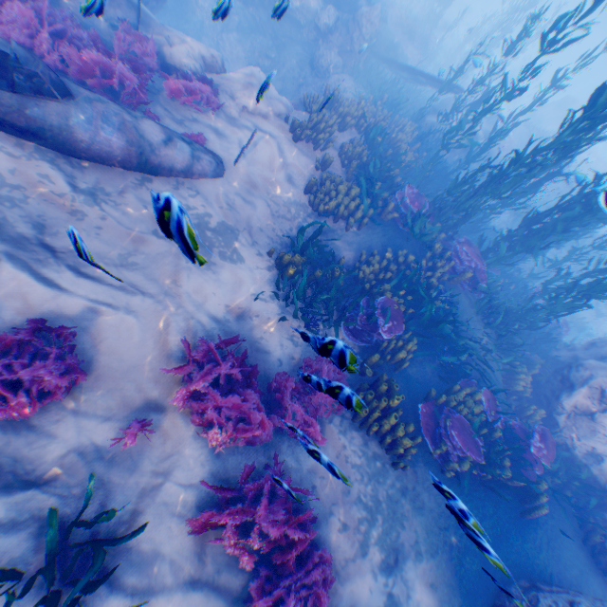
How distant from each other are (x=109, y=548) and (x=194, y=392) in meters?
1.99

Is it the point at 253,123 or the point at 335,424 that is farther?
the point at 253,123

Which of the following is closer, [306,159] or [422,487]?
[422,487]

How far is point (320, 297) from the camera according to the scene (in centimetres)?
752

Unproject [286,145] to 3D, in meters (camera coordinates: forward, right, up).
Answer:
(8.69, -0.48, 4.52)

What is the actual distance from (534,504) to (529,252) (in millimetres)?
6410

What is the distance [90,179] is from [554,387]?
12113 mm

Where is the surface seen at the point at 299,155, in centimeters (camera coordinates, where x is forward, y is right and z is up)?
(880, -12, 431)

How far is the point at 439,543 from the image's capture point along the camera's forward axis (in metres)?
5.19

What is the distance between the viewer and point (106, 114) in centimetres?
542

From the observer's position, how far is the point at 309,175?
8852mm

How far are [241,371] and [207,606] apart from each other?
2.99 meters

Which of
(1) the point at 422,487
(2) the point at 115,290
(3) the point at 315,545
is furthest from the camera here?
(1) the point at 422,487

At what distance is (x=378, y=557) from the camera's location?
4.65 m

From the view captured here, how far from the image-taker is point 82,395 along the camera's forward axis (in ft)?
13.7

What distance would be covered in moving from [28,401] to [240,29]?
19443 mm

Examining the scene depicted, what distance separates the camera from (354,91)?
13.7 meters

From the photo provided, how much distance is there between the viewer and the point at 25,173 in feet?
15.9

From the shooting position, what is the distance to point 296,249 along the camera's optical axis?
7.19 metres

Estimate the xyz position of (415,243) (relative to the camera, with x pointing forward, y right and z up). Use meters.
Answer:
(8.96, 3.32, 1.78)

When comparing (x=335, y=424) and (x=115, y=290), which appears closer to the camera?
(x=115, y=290)

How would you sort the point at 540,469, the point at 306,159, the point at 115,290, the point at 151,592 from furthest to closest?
1. the point at 306,159
2. the point at 540,469
3. the point at 115,290
4. the point at 151,592

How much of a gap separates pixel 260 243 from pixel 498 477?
6957 millimetres
